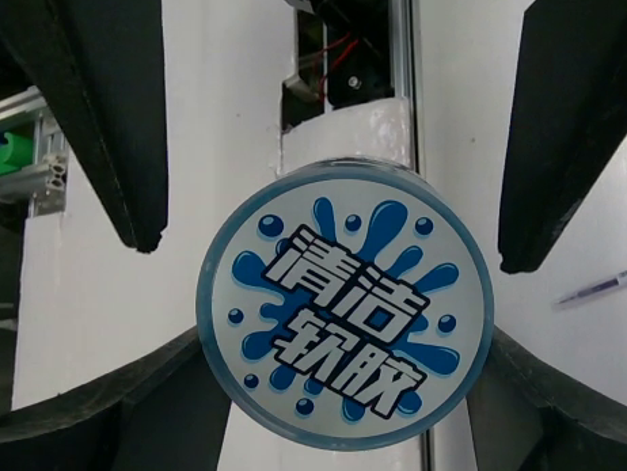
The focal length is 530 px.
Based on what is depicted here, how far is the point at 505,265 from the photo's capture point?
114 millimetres

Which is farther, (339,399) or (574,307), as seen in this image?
(574,307)

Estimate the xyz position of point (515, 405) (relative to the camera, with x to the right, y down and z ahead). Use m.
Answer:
(0.034, 0.029, 0.087)

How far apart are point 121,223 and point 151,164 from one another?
0.044 ft

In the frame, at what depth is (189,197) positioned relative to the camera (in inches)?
25.16

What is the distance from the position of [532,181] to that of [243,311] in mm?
65

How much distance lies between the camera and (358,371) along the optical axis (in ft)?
0.374

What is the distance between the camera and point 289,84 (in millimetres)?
583

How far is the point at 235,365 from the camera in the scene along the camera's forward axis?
4.62 inches

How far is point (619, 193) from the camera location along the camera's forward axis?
38.6cm

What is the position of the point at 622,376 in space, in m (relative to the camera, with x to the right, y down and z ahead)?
(0.227, 0.104, 0.365)

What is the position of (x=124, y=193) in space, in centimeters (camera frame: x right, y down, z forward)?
(-3.5, -0.8, 10.4)

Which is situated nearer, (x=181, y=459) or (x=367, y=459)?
(x=181, y=459)

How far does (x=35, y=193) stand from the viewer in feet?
2.565

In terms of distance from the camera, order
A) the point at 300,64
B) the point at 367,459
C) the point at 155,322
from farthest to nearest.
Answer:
the point at 155,322, the point at 300,64, the point at 367,459

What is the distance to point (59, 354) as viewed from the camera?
723mm

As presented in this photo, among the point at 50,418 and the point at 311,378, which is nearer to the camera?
the point at 50,418

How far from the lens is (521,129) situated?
10.9 cm

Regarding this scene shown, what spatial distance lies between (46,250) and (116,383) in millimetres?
755

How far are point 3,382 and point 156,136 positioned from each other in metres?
1.156

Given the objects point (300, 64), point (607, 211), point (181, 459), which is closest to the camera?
point (181, 459)

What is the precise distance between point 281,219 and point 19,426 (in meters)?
0.057

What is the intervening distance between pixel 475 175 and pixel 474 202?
0.024 m
